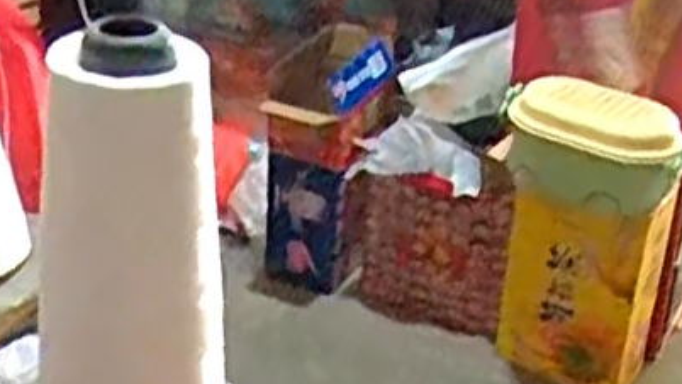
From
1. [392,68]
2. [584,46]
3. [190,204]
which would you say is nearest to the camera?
[190,204]

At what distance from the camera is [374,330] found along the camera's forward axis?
182.1 cm

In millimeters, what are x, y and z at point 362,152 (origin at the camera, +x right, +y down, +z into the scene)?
(34, -64, 1879)

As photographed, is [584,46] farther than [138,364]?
Yes

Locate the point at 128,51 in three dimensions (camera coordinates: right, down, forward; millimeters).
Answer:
(-69, -45, 384)

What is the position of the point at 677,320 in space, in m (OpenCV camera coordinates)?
(0.583, 0.221, 2.008)

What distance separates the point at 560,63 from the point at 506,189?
222mm

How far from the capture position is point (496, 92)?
1657 mm

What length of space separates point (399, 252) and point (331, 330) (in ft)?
0.638

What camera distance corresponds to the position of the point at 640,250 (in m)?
1.642

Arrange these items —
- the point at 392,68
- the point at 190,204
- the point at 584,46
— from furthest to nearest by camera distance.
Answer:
the point at 392,68, the point at 584,46, the point at 190,204

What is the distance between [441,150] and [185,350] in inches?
55.27

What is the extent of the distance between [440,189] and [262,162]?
38.8 centimetres

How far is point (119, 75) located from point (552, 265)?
141.4cm

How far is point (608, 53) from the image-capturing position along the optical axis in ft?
5.586

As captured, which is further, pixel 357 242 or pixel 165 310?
pixel 357 242

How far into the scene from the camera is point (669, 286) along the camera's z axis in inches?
63.89

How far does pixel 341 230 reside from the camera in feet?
6.504

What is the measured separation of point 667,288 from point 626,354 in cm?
15.5

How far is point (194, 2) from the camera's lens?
1935mm

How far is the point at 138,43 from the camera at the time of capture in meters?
0.388

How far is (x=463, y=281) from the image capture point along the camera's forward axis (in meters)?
1.865
